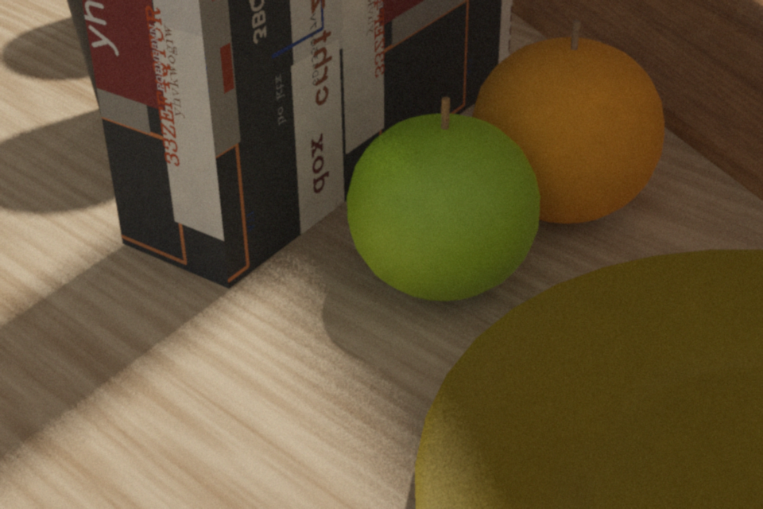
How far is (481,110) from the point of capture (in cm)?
39.9

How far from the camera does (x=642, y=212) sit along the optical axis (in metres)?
0.424

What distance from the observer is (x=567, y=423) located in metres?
0.318

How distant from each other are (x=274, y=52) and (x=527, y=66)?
0.088 m

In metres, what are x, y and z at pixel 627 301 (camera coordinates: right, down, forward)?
(0.078, 0.015, 0.358)

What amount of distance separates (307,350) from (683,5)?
1.030 ft

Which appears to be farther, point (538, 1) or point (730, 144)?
point (538, 1)

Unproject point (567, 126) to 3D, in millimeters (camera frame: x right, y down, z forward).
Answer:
(62, -43, 377)

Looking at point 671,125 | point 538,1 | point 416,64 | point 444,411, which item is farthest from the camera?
point 538,1

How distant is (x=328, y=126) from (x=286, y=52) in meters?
0.042

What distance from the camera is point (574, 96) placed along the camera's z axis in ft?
1.241

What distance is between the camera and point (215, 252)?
380mm

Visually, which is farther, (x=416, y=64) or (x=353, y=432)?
(x=416, y=64)

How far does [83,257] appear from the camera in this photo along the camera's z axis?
40.3 centimetres

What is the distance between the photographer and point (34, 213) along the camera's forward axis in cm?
42.8

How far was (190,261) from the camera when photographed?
1.281ft

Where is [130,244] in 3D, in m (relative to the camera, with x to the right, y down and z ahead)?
(-0.090, -0.004, 0.406)

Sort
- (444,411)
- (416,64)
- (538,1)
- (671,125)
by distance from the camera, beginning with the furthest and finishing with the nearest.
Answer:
(538,1) → (671,125) → (416,64) → (444,411)

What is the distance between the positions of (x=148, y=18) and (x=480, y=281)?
13.0 centimetres

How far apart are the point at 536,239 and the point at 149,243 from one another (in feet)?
0.454

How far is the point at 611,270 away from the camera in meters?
0.368

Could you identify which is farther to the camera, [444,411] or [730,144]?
[730,144]

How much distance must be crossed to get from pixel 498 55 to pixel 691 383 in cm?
21.2
